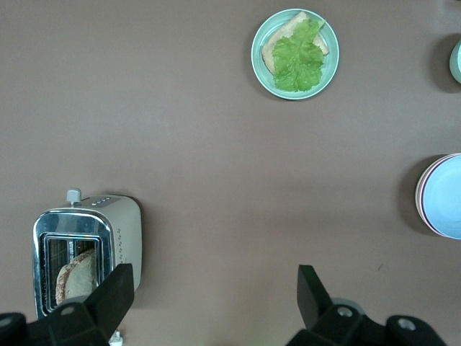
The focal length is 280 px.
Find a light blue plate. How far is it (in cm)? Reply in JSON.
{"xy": [442, 187], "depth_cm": 66.4}
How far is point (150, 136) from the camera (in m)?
0.670
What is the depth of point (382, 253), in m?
0.698
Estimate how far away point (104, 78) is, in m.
0.657
